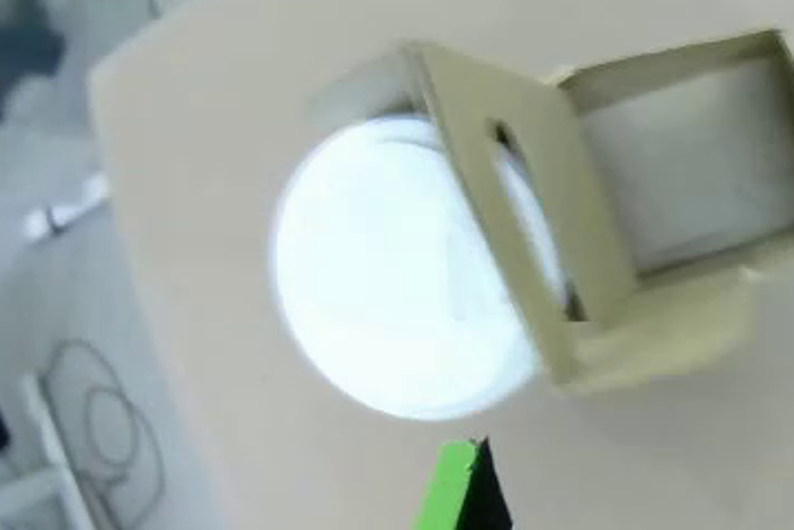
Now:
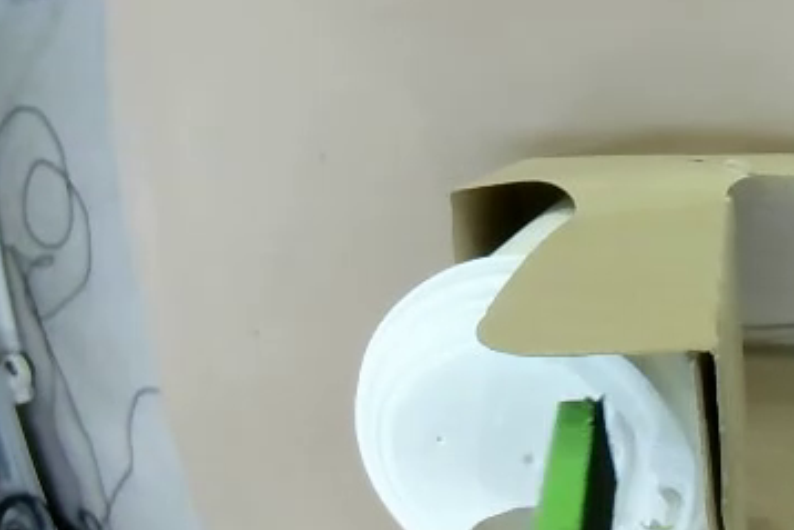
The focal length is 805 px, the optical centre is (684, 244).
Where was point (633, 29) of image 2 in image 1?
[502, 36]
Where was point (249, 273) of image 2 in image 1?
[254, 327]
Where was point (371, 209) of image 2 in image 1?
hidden
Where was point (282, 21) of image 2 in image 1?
[242, 114]
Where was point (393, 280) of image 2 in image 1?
hidden
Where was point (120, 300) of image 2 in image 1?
[198, 501]
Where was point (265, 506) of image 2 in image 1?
out of view
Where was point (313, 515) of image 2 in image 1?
out of view
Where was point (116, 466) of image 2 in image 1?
out of view
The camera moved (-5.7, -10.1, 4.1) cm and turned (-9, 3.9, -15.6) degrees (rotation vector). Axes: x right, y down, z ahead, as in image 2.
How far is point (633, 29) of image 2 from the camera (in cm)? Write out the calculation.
In image 1: (502, 36)
Lens distortion: too large to triangulate
Estimated depth ≈ 32.2 cm
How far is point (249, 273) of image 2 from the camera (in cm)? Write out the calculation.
In image 1: (254, 327)
Lens distortion: too large to triangulate
Estimated depth ≈ 35.0 cm
